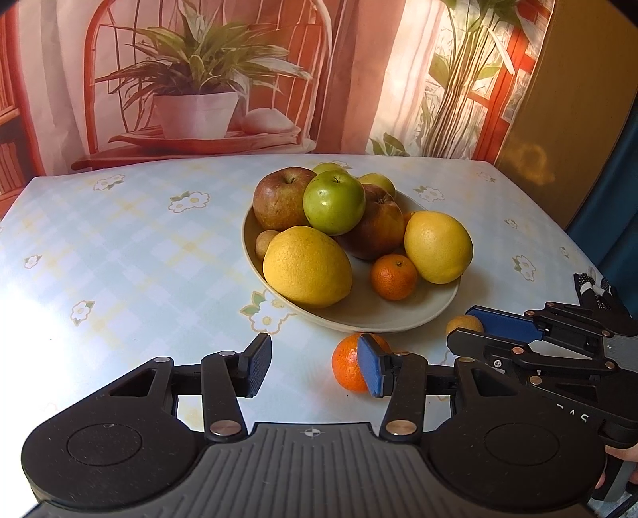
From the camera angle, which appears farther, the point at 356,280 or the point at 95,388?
the point at 356,280

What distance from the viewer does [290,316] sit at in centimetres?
22.0

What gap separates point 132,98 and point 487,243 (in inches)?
22.05

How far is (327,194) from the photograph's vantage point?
0.196 m

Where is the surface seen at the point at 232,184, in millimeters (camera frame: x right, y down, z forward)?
(-93, -99, 328)

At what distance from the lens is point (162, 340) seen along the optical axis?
18.9cm

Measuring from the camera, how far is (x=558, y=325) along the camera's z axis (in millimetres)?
152

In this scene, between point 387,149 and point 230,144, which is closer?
point 230,144

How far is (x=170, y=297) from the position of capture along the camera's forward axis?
0.213 m

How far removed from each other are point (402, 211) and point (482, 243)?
4.54 inches

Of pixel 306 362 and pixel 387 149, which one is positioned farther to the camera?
pixel 387 149

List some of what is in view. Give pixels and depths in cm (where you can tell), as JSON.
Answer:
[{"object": "striped green leafy plant", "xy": [193, 69], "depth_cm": 35.3}, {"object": "painted red wire-backed chair", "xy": [104, 60]}]

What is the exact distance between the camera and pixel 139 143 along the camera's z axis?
420 millimetres

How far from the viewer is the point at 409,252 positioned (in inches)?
8.98

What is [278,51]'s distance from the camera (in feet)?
1.207

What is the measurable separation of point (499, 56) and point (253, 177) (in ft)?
1.920

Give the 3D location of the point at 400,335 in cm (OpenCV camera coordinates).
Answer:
(6.8, 5.1, 22.0)

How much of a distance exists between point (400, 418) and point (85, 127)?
1.895 feet
